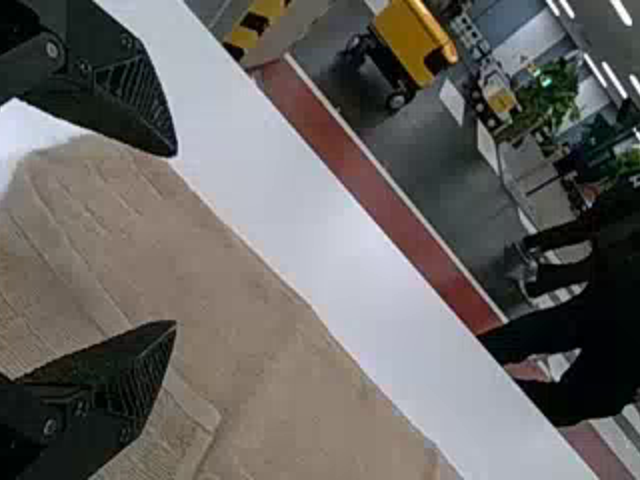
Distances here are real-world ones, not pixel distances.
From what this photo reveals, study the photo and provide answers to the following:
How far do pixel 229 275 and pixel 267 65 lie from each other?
99.97 inches

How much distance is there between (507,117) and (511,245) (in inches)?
168.26

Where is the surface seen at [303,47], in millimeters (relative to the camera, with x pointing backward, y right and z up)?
(-3249, -125, 1452)

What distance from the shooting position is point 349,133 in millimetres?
3009

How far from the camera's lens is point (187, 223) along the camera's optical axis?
1.136 ft

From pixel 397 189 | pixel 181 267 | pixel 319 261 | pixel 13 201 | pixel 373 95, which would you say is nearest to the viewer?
pixel 13 201

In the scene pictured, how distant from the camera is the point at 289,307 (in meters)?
0.371

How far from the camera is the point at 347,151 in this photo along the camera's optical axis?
285.0 cm

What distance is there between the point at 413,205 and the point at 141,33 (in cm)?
288.2

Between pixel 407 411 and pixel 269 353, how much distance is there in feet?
0.619

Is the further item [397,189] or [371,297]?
[397,189]

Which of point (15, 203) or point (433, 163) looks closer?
point (15, 203)

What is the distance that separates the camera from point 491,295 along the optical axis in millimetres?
3372

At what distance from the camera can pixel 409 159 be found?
12.064 ft

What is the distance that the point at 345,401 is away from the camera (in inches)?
14.01

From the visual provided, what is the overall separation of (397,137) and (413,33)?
850mm

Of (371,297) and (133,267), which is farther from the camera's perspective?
(371,297)

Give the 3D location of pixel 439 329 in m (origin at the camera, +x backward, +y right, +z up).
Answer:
(-0.568, 0.158, -0.118)

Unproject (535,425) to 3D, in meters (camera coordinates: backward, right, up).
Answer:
(-0.625, 0.318, -0.274)

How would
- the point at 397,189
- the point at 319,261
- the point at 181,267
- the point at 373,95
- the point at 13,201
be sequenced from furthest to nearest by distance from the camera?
the point at 373,95 > the point at 397,189 > the point at 319,261 > the point at 181,267 > the point at 13,201

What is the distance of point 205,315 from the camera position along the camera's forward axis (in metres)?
0.312

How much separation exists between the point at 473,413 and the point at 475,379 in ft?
0.186

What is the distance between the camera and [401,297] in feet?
1.772
